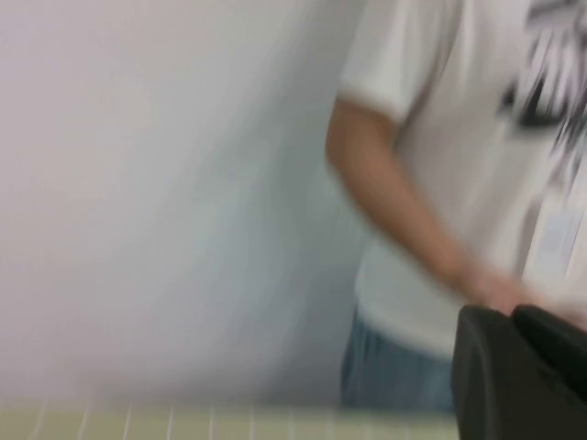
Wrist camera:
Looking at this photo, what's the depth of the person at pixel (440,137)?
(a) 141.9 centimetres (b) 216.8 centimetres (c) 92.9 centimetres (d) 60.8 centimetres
d
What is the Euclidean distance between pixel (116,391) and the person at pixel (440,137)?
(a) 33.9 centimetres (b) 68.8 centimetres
b
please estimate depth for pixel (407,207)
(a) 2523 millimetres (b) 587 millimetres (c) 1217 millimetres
b
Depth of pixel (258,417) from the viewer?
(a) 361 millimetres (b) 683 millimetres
b
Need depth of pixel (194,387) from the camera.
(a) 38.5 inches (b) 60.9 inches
a
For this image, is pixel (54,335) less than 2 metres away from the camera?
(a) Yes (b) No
a
